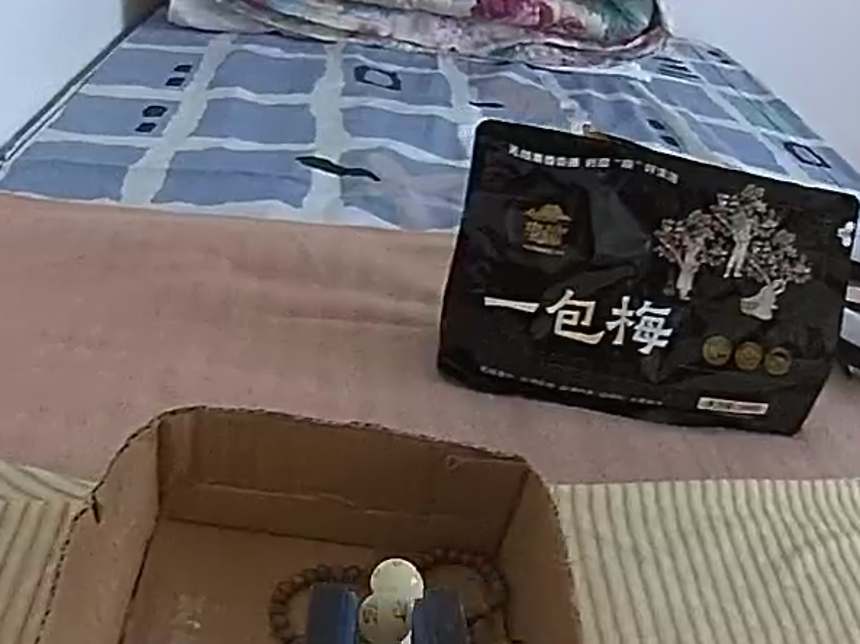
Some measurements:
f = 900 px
The black snack bag is approximately 15.1 cm in width.
In this image, the depth of the cardboard box at (216,502) is roughly 38.3 cm.
Taking depth into account, the black snack bag at (635,280) and the cardboard box at (216,502) are 26.4 cm apart.
